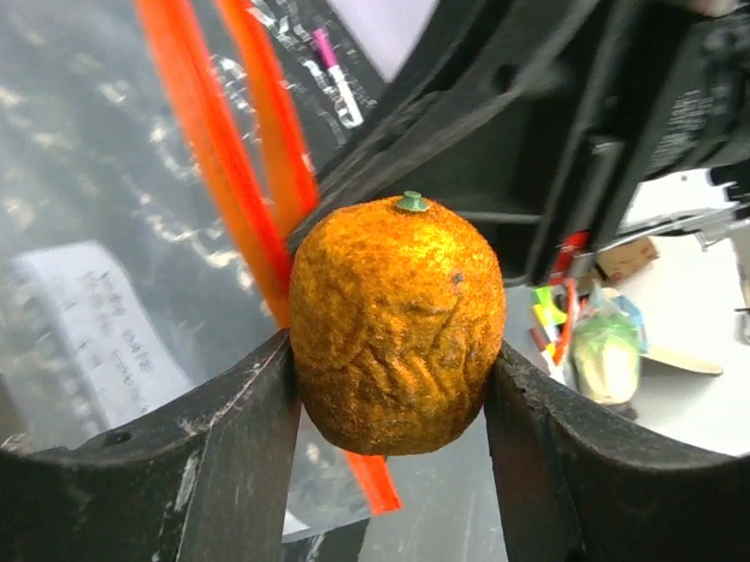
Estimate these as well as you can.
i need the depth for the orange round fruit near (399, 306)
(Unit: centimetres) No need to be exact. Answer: Roughly 11cm.
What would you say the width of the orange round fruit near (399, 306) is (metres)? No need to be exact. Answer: 0.05m wide.
